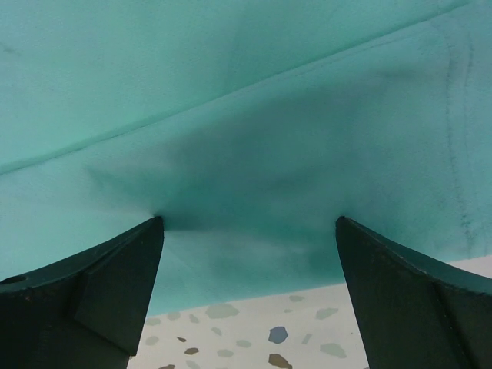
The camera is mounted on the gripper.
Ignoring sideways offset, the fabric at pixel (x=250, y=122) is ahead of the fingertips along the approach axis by 25 millimetres.
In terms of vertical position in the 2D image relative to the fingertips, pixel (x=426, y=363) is further down.
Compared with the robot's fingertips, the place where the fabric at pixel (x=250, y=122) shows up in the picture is higher.
